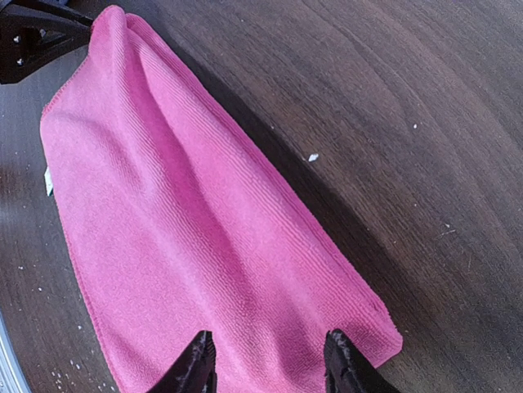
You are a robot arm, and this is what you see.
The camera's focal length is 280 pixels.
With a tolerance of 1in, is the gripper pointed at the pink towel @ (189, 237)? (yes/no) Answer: no
